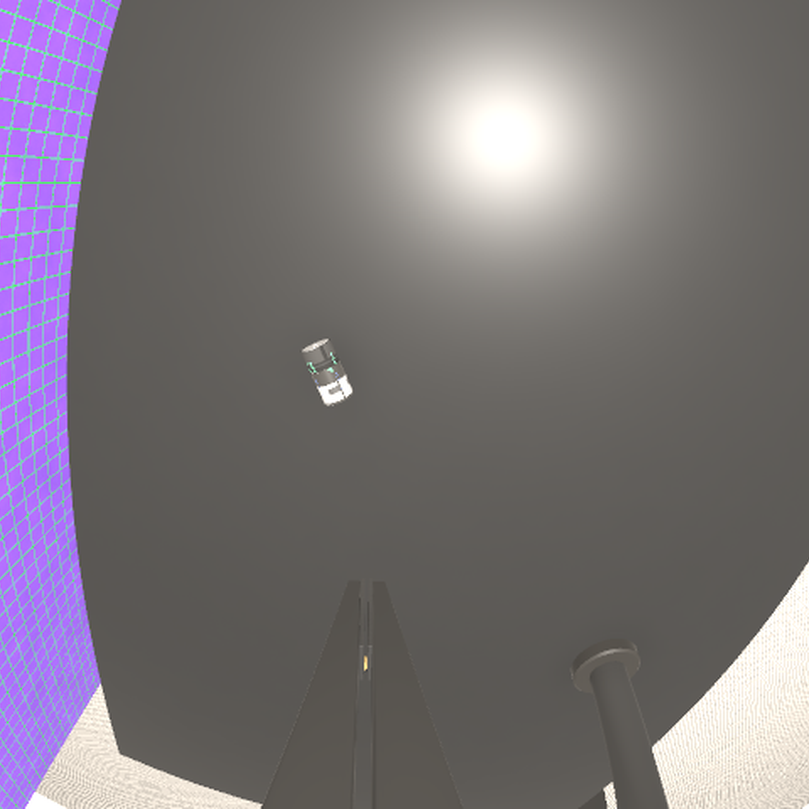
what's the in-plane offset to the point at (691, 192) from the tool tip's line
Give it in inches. right by 11 inches, up by 7 inches
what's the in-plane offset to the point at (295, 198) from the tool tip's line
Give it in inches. left by 2 inches, up by 6 inches
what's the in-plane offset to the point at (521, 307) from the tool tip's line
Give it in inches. right by 5 inches, up by 2 inches
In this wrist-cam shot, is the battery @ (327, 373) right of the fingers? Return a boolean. false
